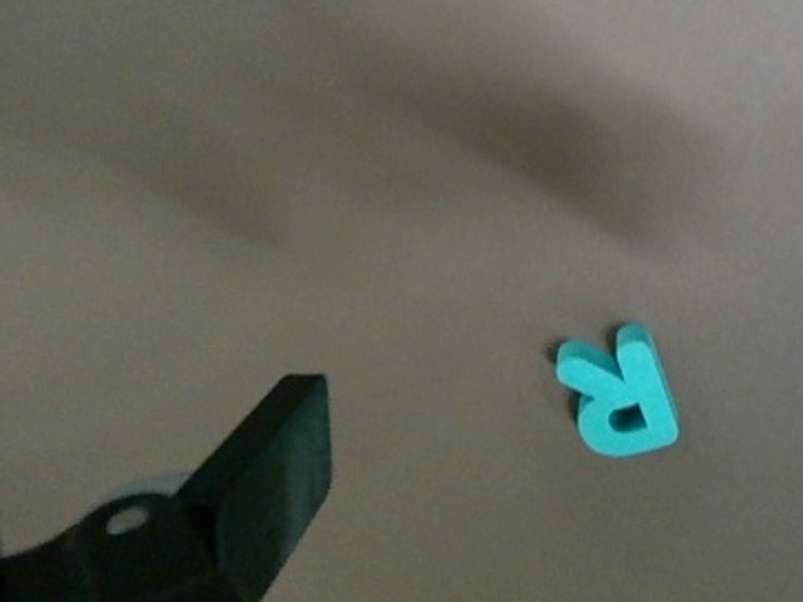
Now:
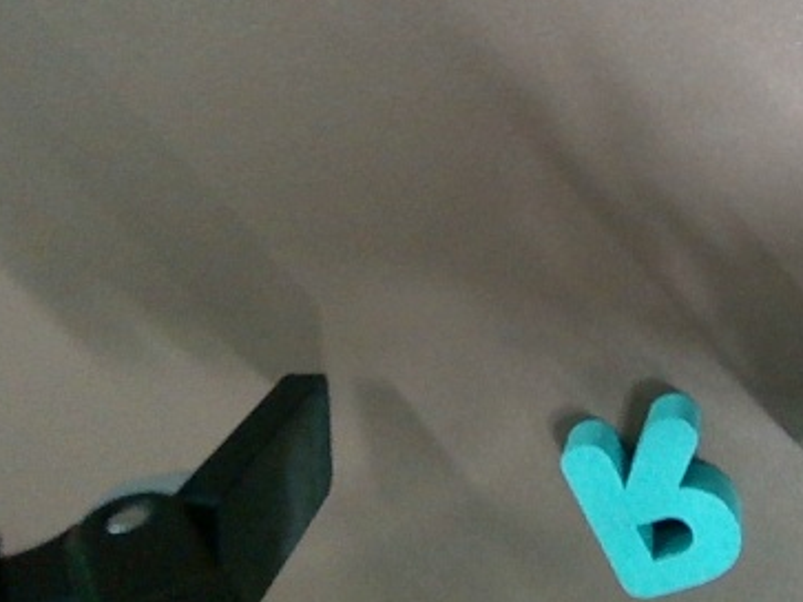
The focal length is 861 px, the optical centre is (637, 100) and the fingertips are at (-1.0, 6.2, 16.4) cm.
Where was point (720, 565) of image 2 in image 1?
[667, 437]
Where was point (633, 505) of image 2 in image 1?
[600, 397]
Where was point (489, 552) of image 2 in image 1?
[485, 435]
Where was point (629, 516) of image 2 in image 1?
[597, 404]
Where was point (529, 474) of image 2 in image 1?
[517, 381]
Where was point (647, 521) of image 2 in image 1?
[611, 407]
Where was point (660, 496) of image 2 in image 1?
[622, 391]
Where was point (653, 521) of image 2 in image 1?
[617, 408]
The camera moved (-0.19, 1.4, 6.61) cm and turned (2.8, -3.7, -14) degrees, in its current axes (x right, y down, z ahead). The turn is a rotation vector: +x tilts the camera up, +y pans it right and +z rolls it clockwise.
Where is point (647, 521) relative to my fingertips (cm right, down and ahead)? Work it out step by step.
In image 1: (611, 407)
Lens distortion: small
Without the rotation = (611, 407) rotated by (-2.8, 3.7, 14) degrees = (586, 445)
Disparity in y = 445 − 521 = -76 px
Pixels from centre = 445 − 100 = 345 px
Depth = (focal length × move down − pixels from centre × move ahead) / disparity = (861 × 1.4 − 345 × 6.61) / (-76) = (1205.4 − 2280.45) / (-76) = -1075.05 / (-76) = 14.1 cm
Right of the camera = (x − centre x) × depth / focal length = (647 − 637) × 14.1 / 861 = 0.2 cm
Down from the camera = (y − centre y) × depth / focal length = (521 − 100) × 14.1 / 861 = 6.9 cm
From the fingertips = (right, down, depth) − fingertips = (0.2, 6.9, 14.1) − (-1.0, 6.2, 16.4) = (1.2, 0.7, -2.3) cm
Is that point where the fingertips would close? yes
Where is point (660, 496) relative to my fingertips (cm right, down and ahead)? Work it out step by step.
In image 1: (622, 391)
Lens distortion: small
Without the rotation = (622, 391) rotated by (-2.8, 3.7, 14) degrees = (601, 432)
Disparity in y = 432 − 496 = -64 px
Pixels from centre = 432 − 100 = 332 px
Depth = (focal length × move down − pixels from centre × move ahead) / disparity = (861 × 1.4 − 332 × 6.61) / (-64) = (1205.4 − 2194.52) / (-64) = -989.12 / (-64) = 15.5 cm
Right of the camera = (x − centre x) × depth / focal length = (660 − 637) × 15.5 / 861 = 0.4 cm
Down from the camera = (y − centre y) × depth / focal length = (496 − 100) × 15.5 / 861 = 7.1 cm
From the fingertips = (right, down, depth) − fingertips = (0.4, 7.1, 15.5) − (-1.0, 6.2, 16.4) = (1.4, 0.9, -0.9) cm
Is that point where the fingertips would close? yes
